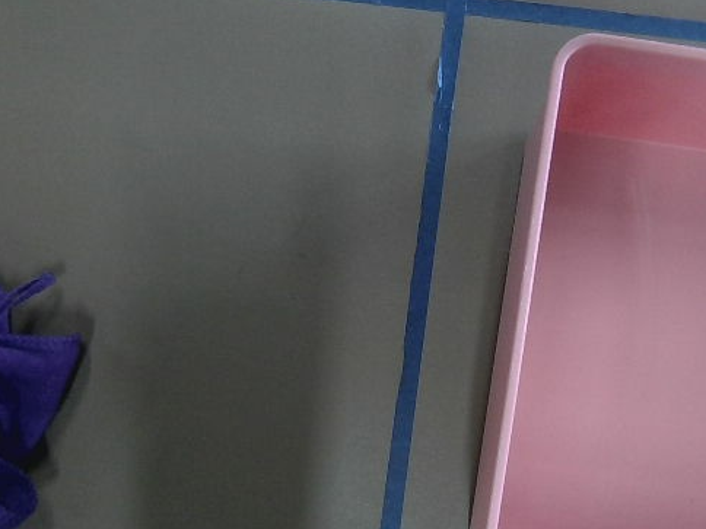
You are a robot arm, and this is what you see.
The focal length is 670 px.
(1) the depth at the empty pink bin located at (683, 332)? Reply in plain English.
Solution: It's roughly 13.0 in from the lens.
(2) At what distance from the camera does point (416, 462) appear? Reply in plain English.
Solution: 13.6 in, roughly.
(3) Compute the depth of point (343, 217) in camera coordinates. Reply in plain English.
Solution: 13.8 in or so.
(4) Checking: how far is point (307, 185) from my camera right now? Reply in plain English.
Solution: Looks like 13.9 in.
(5) Can you tell if point (371, 193) is more than 24 in away from the camera?
Solution: No
(6) Kindly provide the distance between point (343, 217) and point (232, 28). Reply in plain English.
Solution: Just about 4.5 in.
(7) If you stretched a string from point (416, 462) straight to the empty pink bin located at (683, 332), how long would it be? Reply in plain English.
Solution: My estimate is 5.9 in.
